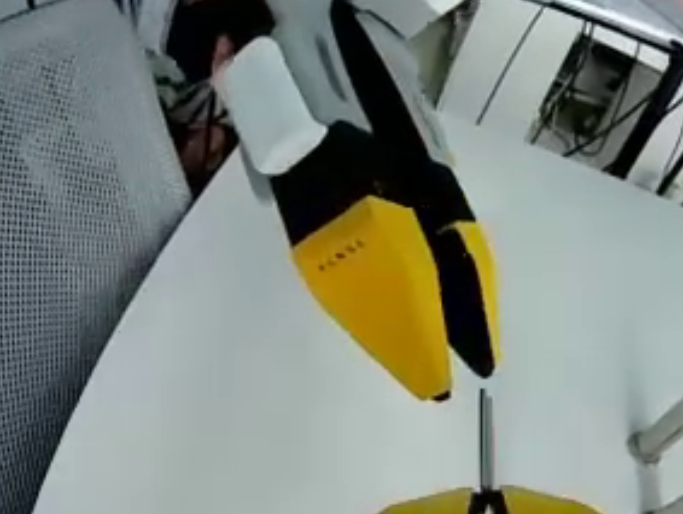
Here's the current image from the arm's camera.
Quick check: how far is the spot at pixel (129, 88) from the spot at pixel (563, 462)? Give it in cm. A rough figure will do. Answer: Roughly 35 centimetres
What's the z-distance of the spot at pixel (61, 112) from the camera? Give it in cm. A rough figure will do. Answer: Roughly 25 centimetres
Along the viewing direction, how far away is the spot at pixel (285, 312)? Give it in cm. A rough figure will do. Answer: Roughly 30 centimetres
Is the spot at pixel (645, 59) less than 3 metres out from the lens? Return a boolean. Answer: True
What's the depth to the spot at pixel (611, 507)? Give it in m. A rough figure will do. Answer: Roughly 0.24 metres
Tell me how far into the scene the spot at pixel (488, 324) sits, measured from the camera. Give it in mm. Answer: Roughly 142 millimetres
